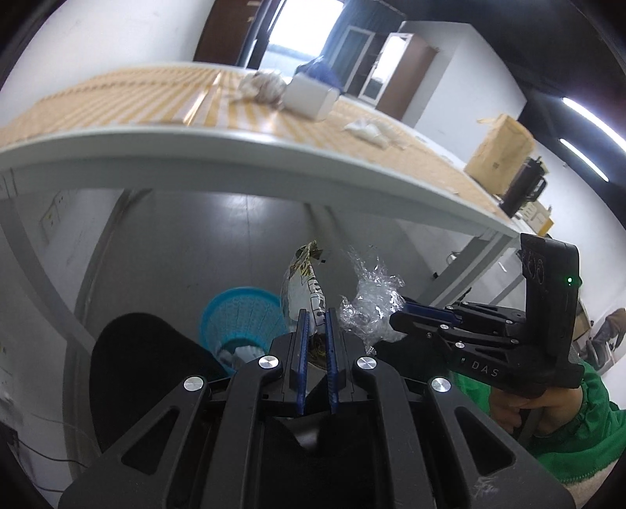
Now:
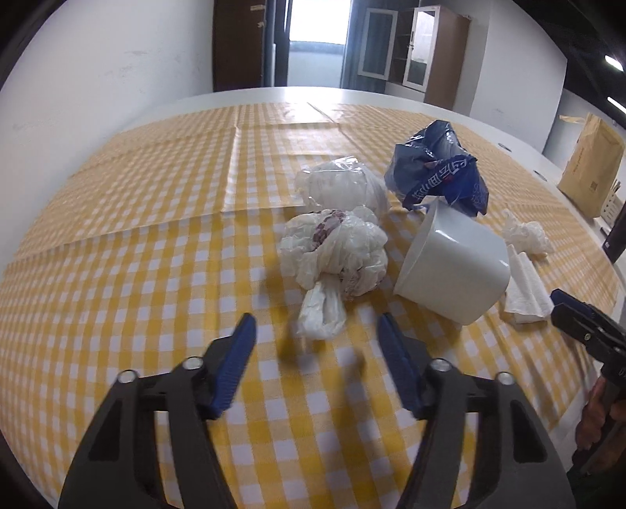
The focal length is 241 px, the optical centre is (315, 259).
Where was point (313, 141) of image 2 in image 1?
hidden
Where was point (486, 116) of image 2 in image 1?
[429, 135]
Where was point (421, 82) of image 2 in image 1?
[374, 97]
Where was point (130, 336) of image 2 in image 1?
[163, 91]
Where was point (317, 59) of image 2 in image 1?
[289, 61]
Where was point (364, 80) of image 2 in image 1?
hidden
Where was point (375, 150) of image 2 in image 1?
hidden
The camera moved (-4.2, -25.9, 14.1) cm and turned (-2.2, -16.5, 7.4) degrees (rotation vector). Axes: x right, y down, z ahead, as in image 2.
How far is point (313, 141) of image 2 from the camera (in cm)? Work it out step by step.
In image 1: hidden, so can't triangulate
Depth ≈ 34.1 cm
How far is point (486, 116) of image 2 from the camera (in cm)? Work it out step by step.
In image 1: (429, 135)
Lens distortion: too large to triangulate
Depth ≈ 168.8 cm
